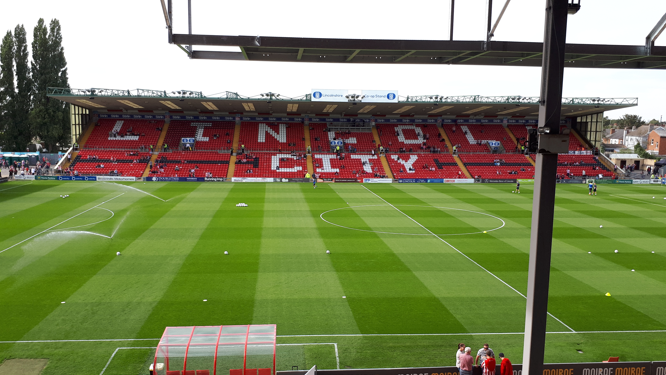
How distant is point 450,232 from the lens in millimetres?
27241

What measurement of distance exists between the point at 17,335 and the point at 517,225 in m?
27.7

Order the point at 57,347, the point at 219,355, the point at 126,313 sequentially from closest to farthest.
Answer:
1. the point at 219,355
2. the point at 57,347
3. the point at 126,313

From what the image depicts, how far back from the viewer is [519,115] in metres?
66.9

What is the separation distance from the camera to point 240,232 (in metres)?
26.4

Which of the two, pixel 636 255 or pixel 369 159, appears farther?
pixel 369 159

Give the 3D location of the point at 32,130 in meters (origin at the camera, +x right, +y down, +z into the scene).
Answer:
(-44.12, -8.35, 63.74)

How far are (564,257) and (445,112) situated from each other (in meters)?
44.9

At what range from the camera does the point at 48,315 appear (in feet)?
48.1

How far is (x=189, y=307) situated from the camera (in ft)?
50.3

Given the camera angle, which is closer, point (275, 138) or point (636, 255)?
point (636, 255)

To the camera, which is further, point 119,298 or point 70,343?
point 119,298

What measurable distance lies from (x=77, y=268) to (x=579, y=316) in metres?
20.6

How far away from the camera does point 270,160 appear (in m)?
58.8

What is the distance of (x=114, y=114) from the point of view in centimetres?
6279

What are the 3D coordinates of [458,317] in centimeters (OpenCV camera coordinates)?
(438, 452, 1505)

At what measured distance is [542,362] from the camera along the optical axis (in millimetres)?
7006

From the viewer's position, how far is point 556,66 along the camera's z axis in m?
6.44

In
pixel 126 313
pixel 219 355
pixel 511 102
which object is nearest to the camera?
pixel 219 355

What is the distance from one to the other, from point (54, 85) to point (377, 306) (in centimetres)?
6787

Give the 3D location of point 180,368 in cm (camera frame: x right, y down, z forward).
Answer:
(-350, 413, 993)

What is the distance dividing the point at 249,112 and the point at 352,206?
108 feet

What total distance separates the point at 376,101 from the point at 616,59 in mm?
46756
